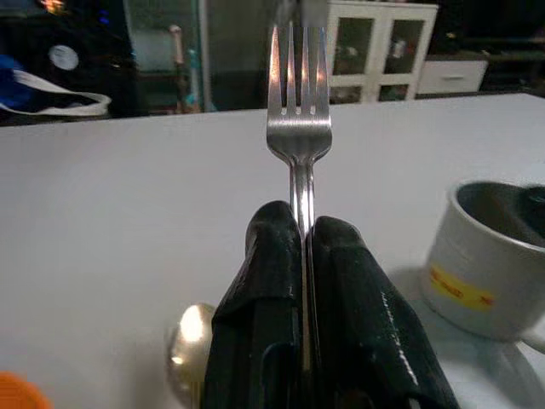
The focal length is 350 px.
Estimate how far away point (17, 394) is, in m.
0.17
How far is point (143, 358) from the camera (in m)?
0.20
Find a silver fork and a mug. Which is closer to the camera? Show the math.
Silver fork: at (300, 110), depth ≈ 13.3 cm
Mug: at (489, 256), depth ≈ 20.3 cm
Depths: 13.3 < 20.3
Answer: silver fork
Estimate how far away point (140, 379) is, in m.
0.20
